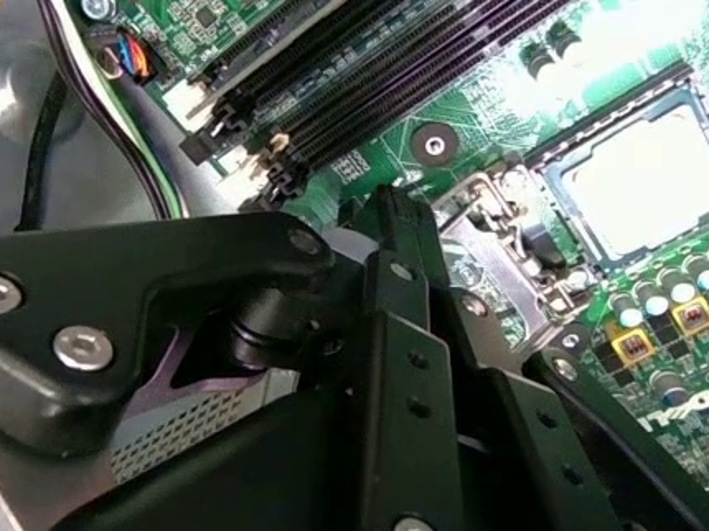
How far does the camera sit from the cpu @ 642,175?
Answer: 16.0cm
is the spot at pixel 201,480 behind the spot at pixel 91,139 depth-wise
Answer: No
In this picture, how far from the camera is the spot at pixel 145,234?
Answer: 9.6cm
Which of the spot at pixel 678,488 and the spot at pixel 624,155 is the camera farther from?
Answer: The spot at pixel 624,155
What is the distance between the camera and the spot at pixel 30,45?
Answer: 16.3cm
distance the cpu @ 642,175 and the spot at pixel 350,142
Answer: 7.2cm
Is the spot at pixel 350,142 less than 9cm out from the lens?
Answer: No
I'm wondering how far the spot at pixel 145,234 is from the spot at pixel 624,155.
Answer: 11.7cm
